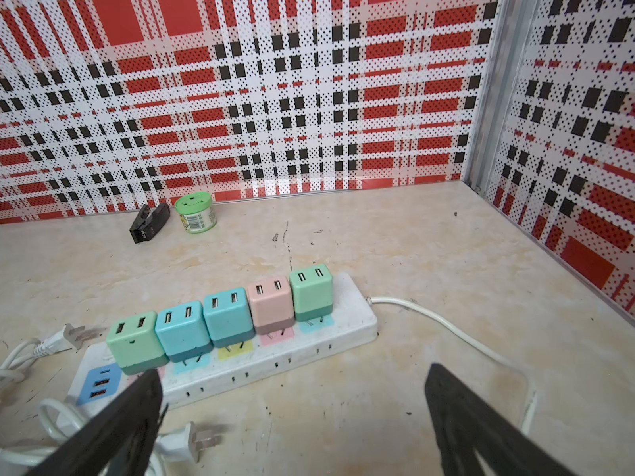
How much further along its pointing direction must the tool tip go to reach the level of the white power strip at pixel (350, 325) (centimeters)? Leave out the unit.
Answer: 13.5
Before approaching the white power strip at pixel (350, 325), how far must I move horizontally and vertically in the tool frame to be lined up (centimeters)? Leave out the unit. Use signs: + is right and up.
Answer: 6.2, -10.9
